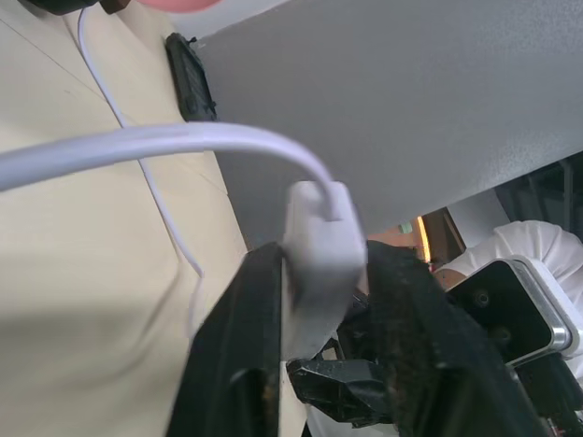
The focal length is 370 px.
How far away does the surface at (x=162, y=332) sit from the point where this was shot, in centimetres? 26.6 centimetres
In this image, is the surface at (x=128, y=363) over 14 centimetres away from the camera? yes
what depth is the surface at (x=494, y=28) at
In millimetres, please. 808 millimetres
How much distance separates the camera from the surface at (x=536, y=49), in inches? 32.0 inches
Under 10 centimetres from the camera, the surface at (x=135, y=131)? yes
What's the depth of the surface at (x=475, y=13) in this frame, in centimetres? 80.6 centimetres
